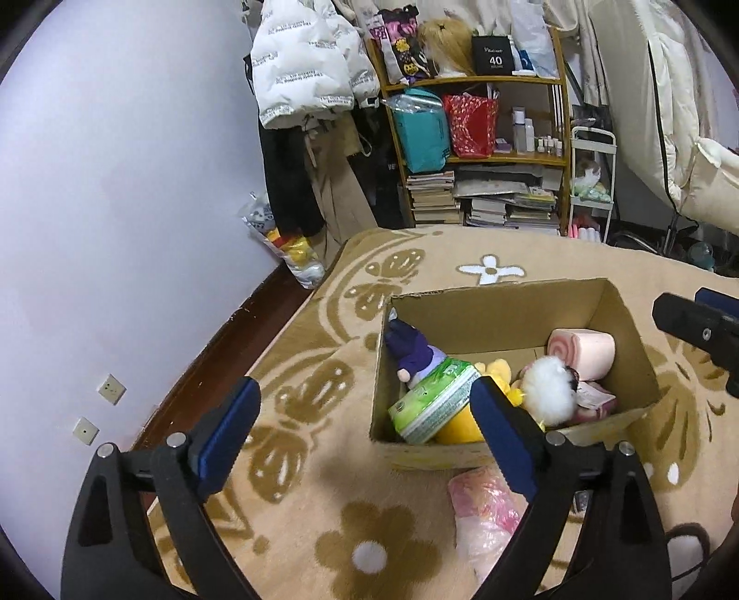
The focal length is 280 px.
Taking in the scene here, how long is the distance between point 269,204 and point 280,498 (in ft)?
3.377

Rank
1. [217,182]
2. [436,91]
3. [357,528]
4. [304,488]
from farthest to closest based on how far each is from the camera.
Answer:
[217,182]
[436,91]
[304,488]
[357,528]

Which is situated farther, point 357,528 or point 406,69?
point 406,69

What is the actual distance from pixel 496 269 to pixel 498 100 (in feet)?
2.704

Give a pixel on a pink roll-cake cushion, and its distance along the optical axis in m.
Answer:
(584, 353), 0.206 m

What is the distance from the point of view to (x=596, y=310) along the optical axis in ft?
0.784

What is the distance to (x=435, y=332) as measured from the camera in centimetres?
29.8

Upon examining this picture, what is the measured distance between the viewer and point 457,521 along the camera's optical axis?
186mm

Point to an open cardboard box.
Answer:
(504,300)

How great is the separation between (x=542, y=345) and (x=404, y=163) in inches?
37.06

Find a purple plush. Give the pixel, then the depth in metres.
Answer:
(411, 351), 0.238 metres

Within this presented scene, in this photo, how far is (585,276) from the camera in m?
0.368

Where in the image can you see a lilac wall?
[116, 185]

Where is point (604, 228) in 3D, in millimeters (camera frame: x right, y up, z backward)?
(1025, 313, -871)

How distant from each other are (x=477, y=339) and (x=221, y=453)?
287 mm

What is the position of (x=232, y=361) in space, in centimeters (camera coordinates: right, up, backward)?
(-57.2, -25.9, -111.0)

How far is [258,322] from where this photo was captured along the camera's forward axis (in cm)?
123.3

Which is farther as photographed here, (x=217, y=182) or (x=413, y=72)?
(x=217, y=182)

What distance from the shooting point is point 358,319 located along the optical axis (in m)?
0.439

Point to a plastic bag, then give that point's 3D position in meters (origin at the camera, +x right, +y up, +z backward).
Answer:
(287, 245), at (-0.323, 0.231, -1.133)

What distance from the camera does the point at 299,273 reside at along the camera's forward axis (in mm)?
1243

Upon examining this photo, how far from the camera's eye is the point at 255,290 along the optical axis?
1.232 meters

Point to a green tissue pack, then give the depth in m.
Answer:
(434, 402), 0.189 m
